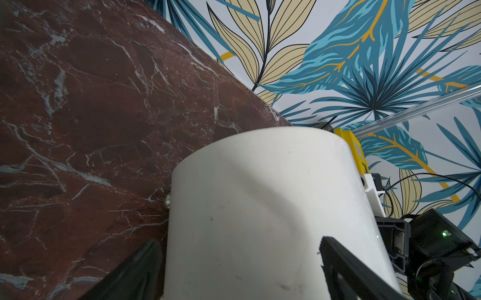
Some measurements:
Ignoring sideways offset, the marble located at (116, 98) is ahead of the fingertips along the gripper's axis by 21.0 cm.
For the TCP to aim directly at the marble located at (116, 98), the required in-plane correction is 19.7 cm to the left and 3.5 cm up.
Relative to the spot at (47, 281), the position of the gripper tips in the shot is higher.
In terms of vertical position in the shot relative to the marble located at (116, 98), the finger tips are further down.
